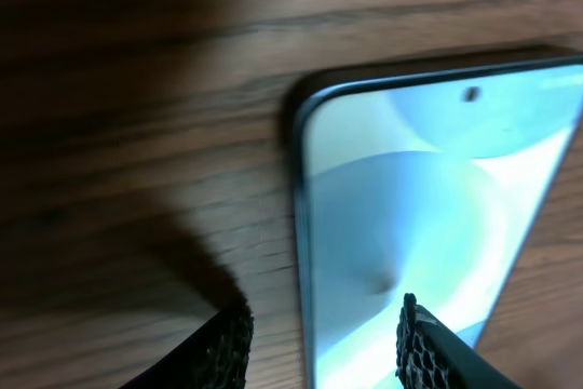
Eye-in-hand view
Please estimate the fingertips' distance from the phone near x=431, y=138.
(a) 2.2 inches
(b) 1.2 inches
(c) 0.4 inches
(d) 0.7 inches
a

